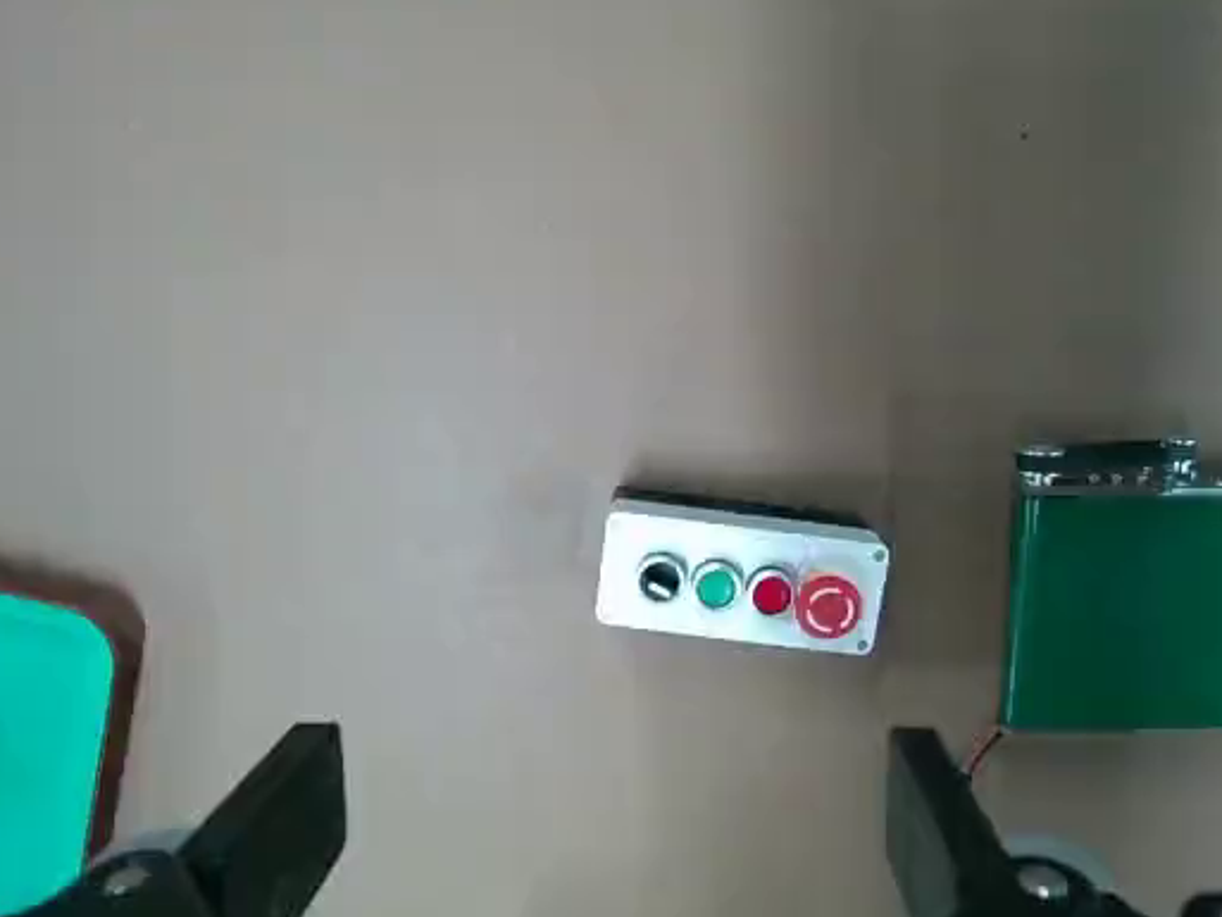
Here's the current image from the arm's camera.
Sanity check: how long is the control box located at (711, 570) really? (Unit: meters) 0.169 m
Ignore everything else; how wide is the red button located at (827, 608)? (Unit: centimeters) 3.6 cm
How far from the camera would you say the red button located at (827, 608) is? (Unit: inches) 21.1 in
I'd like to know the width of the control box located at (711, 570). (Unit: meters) 0.079 m
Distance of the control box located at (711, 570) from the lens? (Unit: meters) 0.544 m
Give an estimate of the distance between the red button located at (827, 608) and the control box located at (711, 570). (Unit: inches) 2.8 in
